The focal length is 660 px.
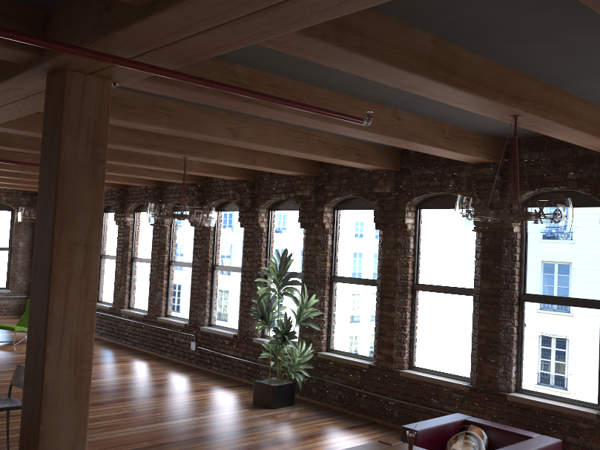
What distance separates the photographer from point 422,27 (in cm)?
368

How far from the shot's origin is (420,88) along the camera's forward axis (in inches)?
157

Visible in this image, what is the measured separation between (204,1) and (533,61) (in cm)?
242

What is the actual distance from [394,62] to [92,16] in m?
1.58

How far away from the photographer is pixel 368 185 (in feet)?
27.8

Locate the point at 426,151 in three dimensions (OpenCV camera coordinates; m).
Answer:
(1.25, -0.73, 6.44)

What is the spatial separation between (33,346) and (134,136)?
12.6 ft

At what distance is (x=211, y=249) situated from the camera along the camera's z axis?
11.4 m

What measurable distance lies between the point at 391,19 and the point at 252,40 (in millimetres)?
880

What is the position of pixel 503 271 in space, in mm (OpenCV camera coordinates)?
(2184, 503, 6981)

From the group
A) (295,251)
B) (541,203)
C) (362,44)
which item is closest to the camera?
(362,44)

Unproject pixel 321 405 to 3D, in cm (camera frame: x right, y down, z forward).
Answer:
(29, 244, 889)

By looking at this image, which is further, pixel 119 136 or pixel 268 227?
pixel 268 227

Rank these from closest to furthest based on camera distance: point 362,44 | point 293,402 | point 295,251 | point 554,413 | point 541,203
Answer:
point 362,44 → point 541,203 → point 554,413 → point 293,402 → point 295,251

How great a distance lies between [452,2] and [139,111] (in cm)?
332

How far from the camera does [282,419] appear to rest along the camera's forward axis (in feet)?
26.5

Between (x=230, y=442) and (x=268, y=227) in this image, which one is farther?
(x=268, y=227)

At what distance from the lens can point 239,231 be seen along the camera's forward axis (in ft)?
35.8

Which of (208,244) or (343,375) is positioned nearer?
(343,375)

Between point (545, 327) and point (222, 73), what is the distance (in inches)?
171

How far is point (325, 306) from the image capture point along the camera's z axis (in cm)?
913

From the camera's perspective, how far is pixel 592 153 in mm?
6257

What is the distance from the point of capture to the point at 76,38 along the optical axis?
345 cm
